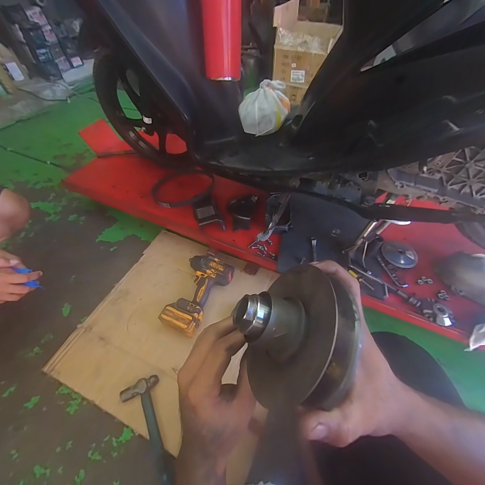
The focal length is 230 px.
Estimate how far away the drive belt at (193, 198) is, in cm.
92.9
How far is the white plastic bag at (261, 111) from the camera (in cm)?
69.3
